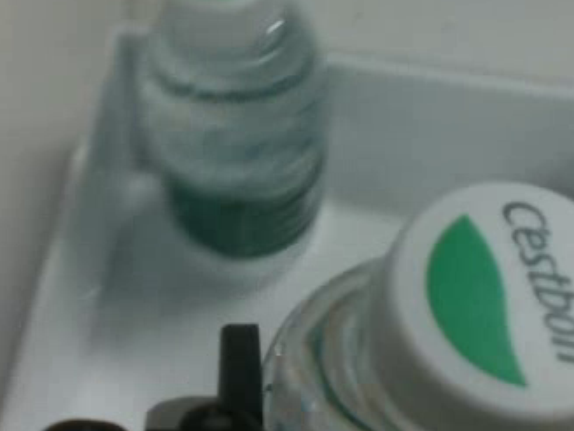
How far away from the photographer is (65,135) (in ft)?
1.482

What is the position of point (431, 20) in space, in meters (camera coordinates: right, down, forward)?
(0.063, -0.086, 0.467)

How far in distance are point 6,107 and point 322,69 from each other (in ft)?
0.633

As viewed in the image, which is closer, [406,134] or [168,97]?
[168,97]

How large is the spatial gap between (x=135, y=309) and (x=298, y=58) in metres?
0.166

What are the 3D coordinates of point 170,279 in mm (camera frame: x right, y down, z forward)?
(-47, 26, 429)

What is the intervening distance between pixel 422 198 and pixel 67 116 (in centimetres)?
15.6

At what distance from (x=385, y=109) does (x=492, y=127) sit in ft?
0.130

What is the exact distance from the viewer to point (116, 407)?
41.1 centimetres

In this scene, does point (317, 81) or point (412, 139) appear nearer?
point (317, 81)

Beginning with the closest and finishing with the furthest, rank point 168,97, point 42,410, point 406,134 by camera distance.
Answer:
point 168,97, point 42,410, point 406,134

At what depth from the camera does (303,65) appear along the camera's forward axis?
29.9cm

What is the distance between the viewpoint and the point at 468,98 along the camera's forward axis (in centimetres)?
38.5

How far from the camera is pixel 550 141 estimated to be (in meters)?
0.402

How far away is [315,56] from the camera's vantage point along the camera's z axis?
1.010ft

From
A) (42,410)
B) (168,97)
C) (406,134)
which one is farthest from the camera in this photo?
(406,134)

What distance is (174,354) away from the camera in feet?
1.373

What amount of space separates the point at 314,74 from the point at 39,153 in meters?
0.182

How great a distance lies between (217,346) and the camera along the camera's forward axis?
1.377 feet

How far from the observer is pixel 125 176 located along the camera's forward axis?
0.427 meters

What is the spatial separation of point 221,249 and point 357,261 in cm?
6.8

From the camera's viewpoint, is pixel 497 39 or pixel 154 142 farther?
pixel 497 39

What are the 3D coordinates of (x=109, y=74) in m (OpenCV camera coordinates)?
(-0.063, -0.050, 0.372)
